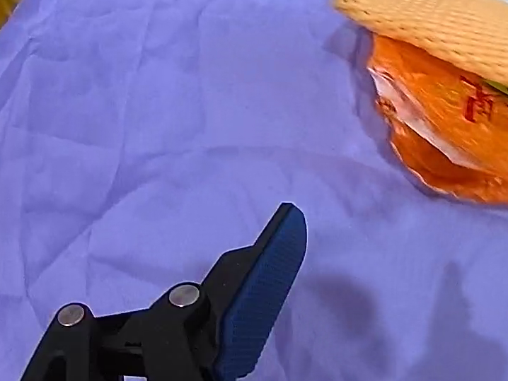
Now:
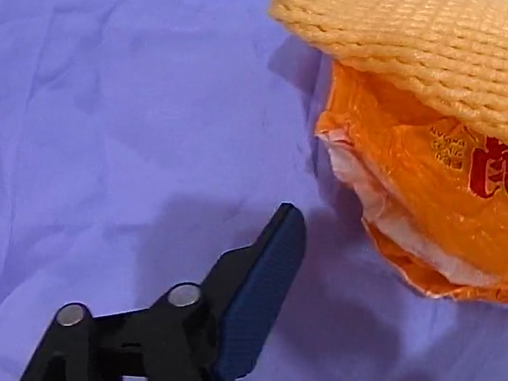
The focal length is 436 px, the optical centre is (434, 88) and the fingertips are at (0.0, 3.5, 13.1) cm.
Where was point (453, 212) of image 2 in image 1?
[453, 127]
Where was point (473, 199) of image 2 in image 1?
[466, 123]
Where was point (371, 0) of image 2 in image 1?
out of view
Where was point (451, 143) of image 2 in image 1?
[451, 91]
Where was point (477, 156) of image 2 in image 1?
[469, 100]
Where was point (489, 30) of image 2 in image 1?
[472, 12]
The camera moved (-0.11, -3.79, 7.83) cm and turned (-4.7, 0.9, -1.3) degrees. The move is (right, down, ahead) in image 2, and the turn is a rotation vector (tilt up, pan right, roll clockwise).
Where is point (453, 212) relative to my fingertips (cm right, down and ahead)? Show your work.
Match in image 1: (453, 127)
Lens distortion: small
With the camera's turn undone = (453, 127) rotated by (4.7, -0.9, 1.3) degrees = (446, 91)
Disparity in y = 91 - 212 = -121 px
Pixels from centre = 91 - 88 = 3 px
Depth = (focal length · move down - pixels from centre · move ahead) / disparity = (436 · (-3.79) - 3 · 7.83) / (-121) = (-1652.44 - 23.49) / (-121) = -1675.93 / (-121) = 13.9 cm
Right of the camera = (x - centre x) · depth / focal length = (453 - 434) · 13.9 / 436 = 0.6 cm
Down from the camera = (y - centre y) · depth / focal length = (212 - 88) · 13.9 / 436 = 4.0 cm
Offset = (right, down, depth) - fingertips = (0.6, 4.0, 13.9) - (0.0, 3.5, 13.1) = (0.6, 0.5, 0.8) cm
Would the fingertips close on that exact spot? maybe
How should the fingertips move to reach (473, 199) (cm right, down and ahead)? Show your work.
Match in image 1: (466, 123)
Lens distortion: small
With the camera's turn undone = (466, 123) rotated by (4.7, -0.9, 1.3) degrees = (459, 88)
Disparity in y = 88 - 199 = -111 px
Pixels from centre = 88 - 88 = 0 px
Depth = (focal length · move down - pixels from centre · move ahead) / disparity = (436 · (-3.79) - 0 · 7.83) / (-111) = (-1652.44 - 0) / (-111) = -1652.44 / (-111) = 14.9 cm
Right of the camera = (x - centre x) · depth / focal length = (473 - 434) · 14.9 / 436 = 1.3 cm
Down from the camera = (y - centre y) · depth / focal length = (199 - 88) · 14.9 / 436 = 3.8 cm
Offset = (right, down, depth) - fingertips = (1.3, 3.8, 14.9) - (0.0, 3.5, 13.1) = (1.3, 0.3, 1.8) cm
Would the fingertips close on that exact spot? no
